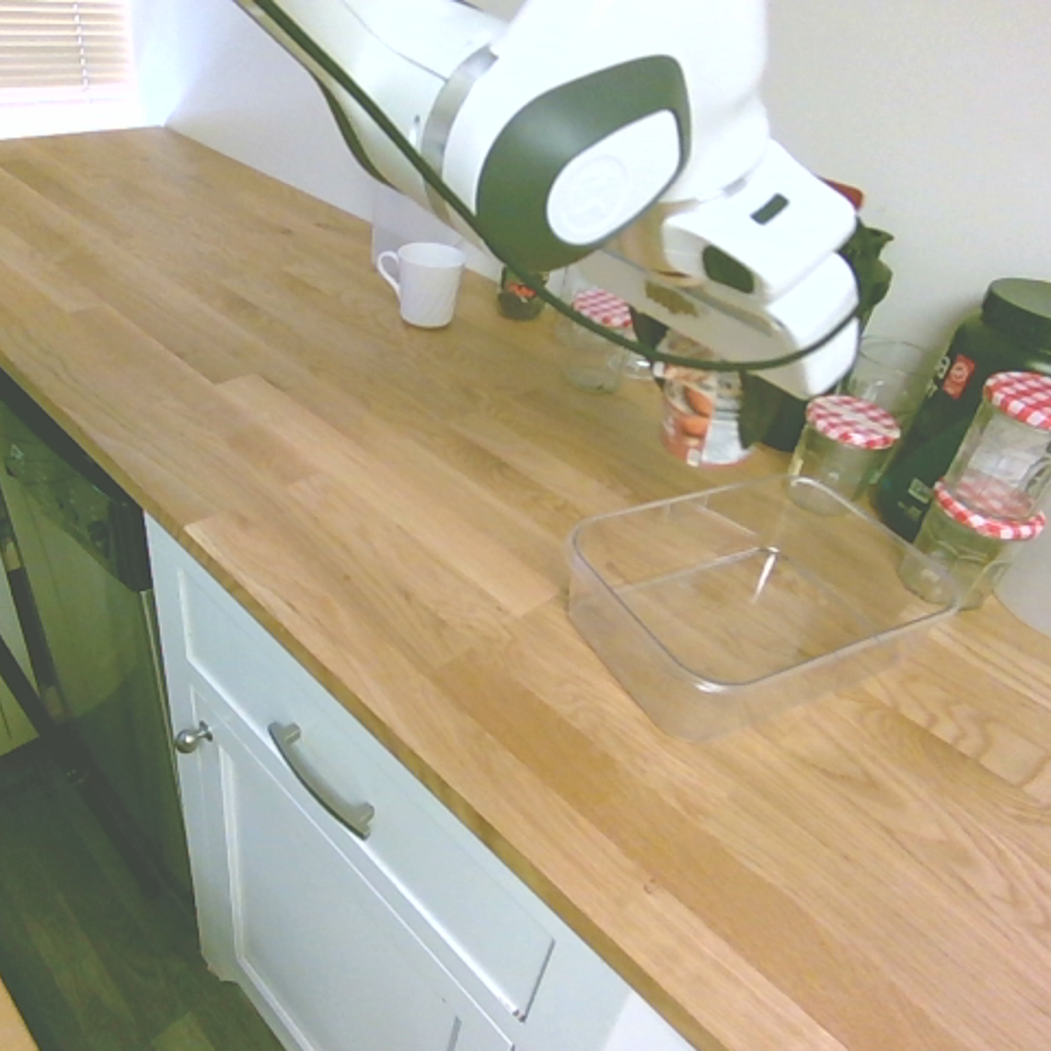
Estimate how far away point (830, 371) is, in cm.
47.5
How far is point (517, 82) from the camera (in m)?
0.360
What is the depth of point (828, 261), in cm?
44.5
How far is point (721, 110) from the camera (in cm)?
40.1
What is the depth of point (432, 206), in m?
0.429
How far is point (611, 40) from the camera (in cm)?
35.7
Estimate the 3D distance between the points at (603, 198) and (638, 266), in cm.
17.1
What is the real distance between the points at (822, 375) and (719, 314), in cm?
7.0
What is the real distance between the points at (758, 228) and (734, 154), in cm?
3.8
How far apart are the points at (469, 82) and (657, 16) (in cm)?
8.2
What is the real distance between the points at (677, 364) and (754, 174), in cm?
20.1
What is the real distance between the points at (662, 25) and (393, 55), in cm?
12.9
